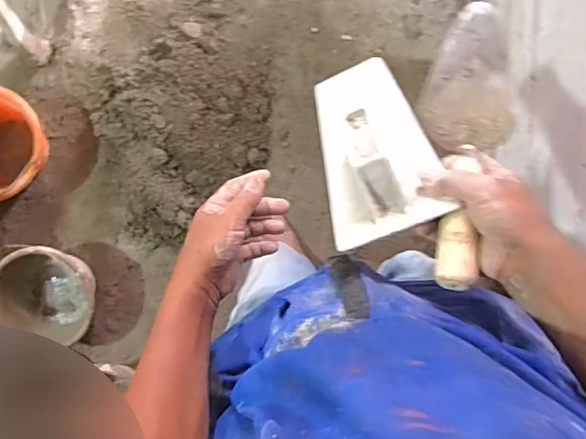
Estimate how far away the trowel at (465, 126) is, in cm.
51.5
